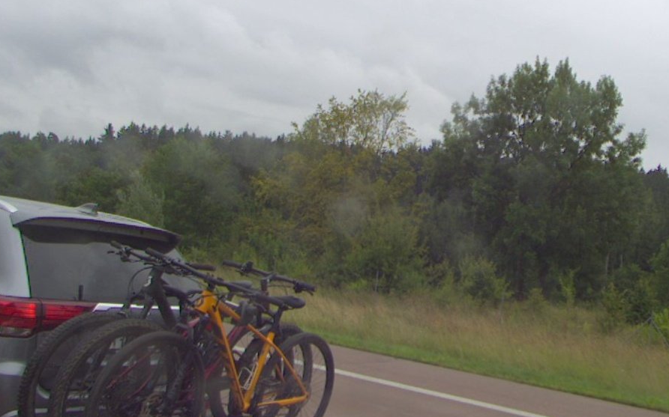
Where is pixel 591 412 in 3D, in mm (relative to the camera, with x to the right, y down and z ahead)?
(3458, 2644, 9514)

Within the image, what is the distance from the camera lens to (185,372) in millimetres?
3045

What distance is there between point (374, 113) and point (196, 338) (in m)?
44.1

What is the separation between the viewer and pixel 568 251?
3961cm

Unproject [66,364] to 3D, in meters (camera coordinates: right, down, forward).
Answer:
(-1.20, 0.68, 3.43)

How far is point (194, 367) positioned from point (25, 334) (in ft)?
3.56

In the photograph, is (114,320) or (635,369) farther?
(635,369)

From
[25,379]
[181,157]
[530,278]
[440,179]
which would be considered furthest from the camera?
[181,157]

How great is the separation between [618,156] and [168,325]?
38665 mm

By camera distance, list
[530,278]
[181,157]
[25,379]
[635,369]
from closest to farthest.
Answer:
[25,379] → [635,369] → [530,278] → [181,157]

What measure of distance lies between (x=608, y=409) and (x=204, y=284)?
27.5 ft

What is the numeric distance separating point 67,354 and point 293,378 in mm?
1168

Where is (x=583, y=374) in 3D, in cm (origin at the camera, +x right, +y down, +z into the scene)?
(518, 332, 1481)

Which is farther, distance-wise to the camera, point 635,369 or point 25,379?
point 635,369

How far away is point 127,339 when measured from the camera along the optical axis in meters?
3.30

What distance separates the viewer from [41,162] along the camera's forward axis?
218 feet

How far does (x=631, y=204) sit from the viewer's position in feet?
132

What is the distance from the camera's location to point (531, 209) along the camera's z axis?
3707 centimetres

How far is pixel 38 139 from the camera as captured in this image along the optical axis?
6631 centimetres

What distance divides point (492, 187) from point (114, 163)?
1638 inches

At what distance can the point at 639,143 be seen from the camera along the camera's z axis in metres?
38.2

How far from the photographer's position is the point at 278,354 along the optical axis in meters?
3.41

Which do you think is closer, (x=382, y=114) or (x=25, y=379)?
(x=25, y=379)
